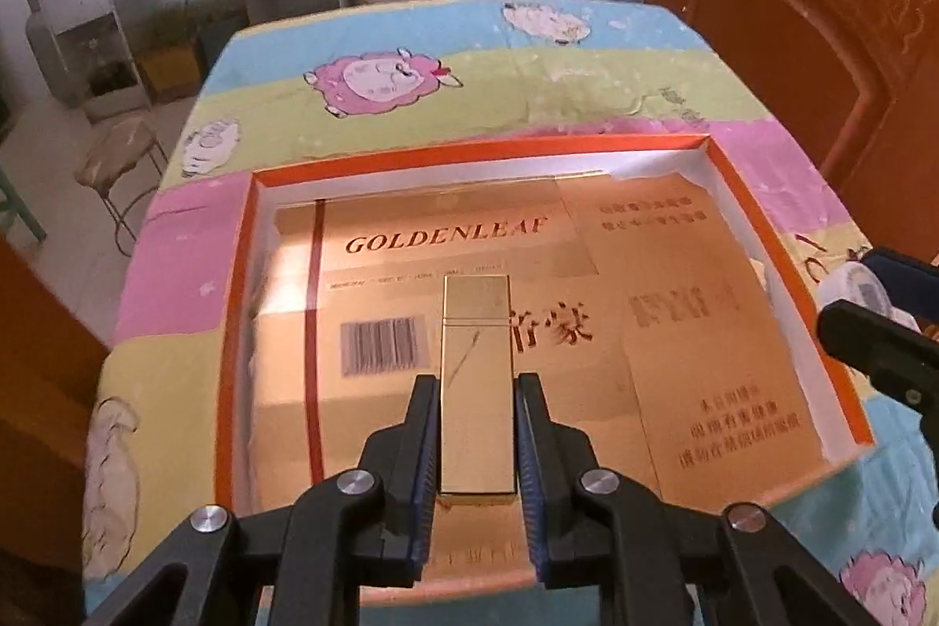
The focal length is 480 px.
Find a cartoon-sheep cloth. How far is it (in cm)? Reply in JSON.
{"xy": [453, 61], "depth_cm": 40.1}
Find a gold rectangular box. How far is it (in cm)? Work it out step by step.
Position in the image: (474, 375)
Edges: (441, 387), (512, 386)
Span in pixels = √((512 - 441)² + (387 - 386)²) = 71 px
Actual span ≈ 1.7 cm
Depth = focal length × actual span / span in pixels = 480 × 1.7 / 71 = 11.5 cm
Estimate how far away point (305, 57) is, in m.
0.414
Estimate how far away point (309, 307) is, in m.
0.239
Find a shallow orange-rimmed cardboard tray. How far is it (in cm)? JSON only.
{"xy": [233, 312], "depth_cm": 21.0}
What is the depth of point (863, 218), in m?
0.512
